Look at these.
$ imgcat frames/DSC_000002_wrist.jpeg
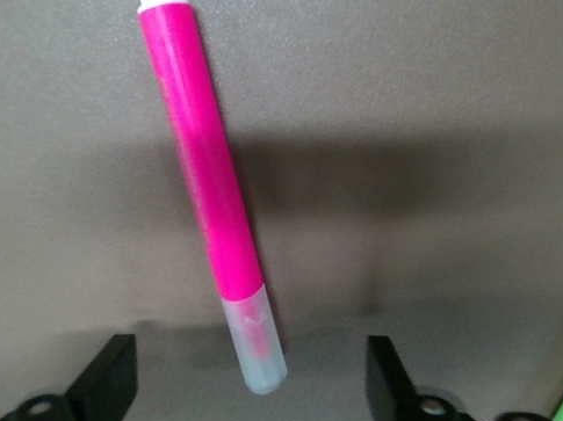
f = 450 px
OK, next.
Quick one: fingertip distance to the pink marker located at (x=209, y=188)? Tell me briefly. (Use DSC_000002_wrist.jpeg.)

Around 66 millimeters to the pink marker located at (x=209, y=188).

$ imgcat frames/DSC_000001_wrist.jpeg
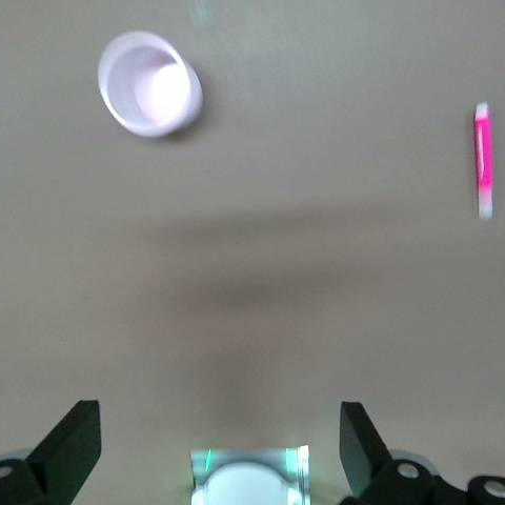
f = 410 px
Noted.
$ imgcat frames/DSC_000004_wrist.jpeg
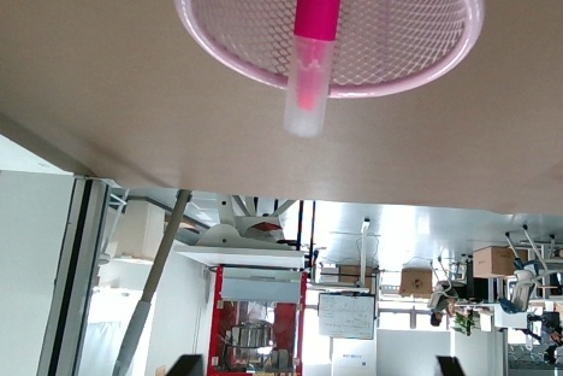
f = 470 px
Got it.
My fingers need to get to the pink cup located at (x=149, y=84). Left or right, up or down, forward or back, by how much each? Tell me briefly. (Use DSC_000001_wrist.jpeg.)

107 millimeters left, 239 millimeters up and 343 millimeters forward from the fingertips.

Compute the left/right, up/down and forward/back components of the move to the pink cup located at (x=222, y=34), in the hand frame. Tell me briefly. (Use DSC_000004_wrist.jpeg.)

The pink cup located at (x=222, y=34) is 31 millimeters left, 115 millimeters up and 6 millimeters back.

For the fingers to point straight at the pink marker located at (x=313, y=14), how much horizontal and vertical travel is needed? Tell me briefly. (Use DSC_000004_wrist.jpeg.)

I'd say 2 millimeters left and 121 millimeters up.

